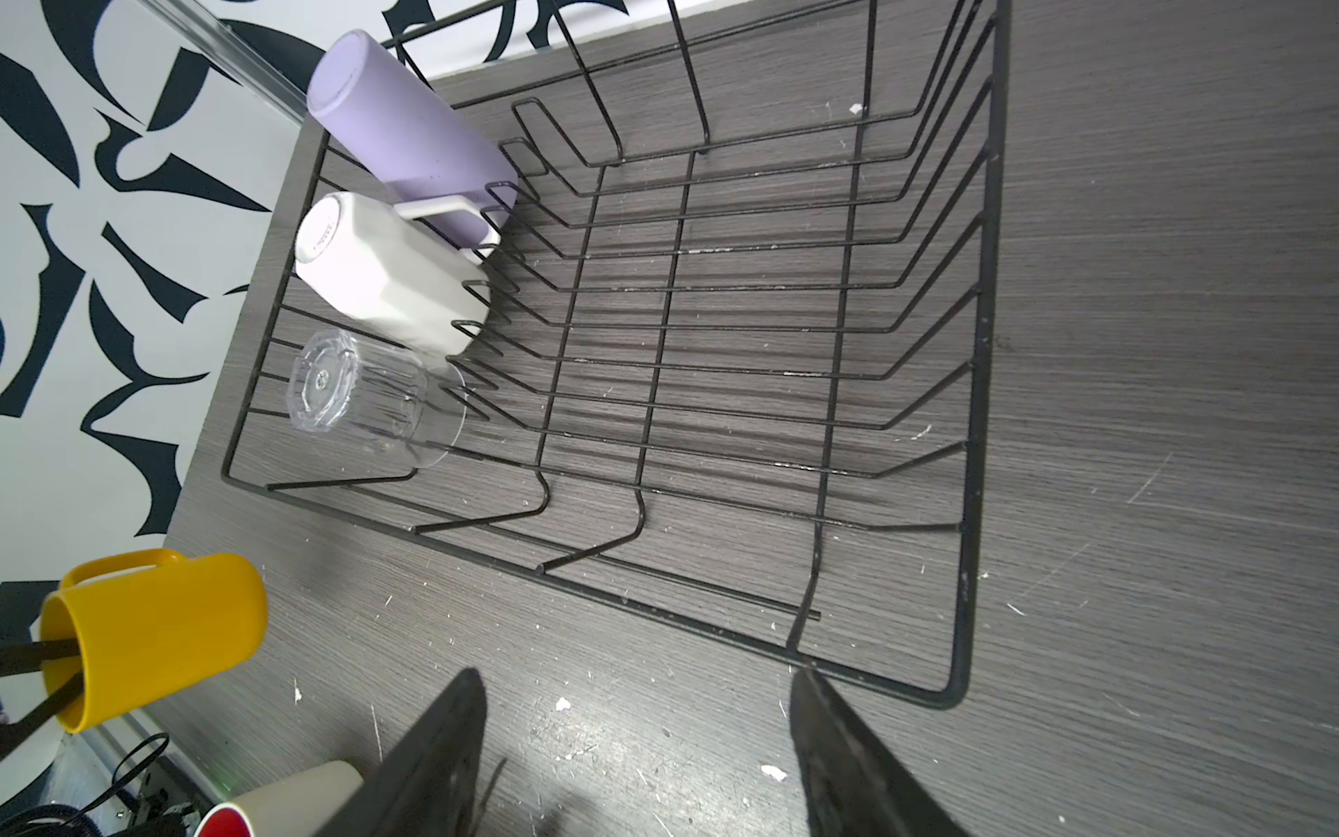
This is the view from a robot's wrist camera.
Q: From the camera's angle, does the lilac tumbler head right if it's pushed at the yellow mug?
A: No
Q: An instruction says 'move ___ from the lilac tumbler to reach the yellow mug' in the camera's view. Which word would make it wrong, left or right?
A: Right
